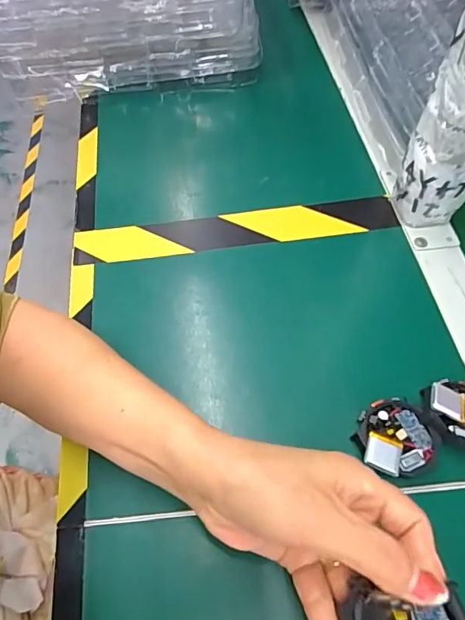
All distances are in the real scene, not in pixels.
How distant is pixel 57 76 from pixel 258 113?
9.56 inches

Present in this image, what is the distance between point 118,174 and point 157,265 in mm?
258

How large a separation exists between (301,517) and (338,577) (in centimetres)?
5.0

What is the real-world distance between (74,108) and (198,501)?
1616 mm

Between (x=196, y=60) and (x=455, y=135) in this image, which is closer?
(x=455, y=135)

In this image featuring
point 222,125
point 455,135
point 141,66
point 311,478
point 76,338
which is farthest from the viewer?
point 222,125

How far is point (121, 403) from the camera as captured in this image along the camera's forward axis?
10.25 inches

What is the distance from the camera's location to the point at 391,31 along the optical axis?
50.7 cm

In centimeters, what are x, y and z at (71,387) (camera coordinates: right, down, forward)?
(-10.2, 4.8, 27.1)

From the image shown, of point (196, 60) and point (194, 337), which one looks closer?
point (194, 337)

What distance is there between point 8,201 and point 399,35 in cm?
132.7

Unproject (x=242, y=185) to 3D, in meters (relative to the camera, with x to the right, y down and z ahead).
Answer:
(0.009, -0.174, 0.615)

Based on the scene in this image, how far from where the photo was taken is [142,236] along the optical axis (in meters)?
0.406

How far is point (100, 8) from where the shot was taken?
42.4 cm

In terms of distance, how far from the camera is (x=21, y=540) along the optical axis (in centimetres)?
39.0

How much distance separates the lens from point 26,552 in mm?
382

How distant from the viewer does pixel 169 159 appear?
1.896 ft

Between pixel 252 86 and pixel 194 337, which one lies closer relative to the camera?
pixel 194 337

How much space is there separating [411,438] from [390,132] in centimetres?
29.7

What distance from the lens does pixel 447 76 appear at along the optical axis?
1.049 feet

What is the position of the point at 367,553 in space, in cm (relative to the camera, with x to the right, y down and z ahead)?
(5.5, 10.1, 20.1)

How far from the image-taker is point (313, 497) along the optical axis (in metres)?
0.212

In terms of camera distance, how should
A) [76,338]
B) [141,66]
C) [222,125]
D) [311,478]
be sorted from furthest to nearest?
[222,125]
[141,66]
[76,338]
[311,478]
